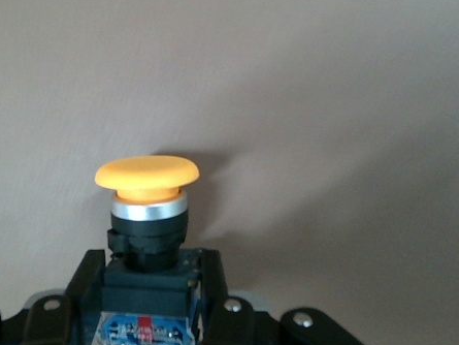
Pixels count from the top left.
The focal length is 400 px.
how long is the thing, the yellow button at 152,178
approx. 0.037 metres
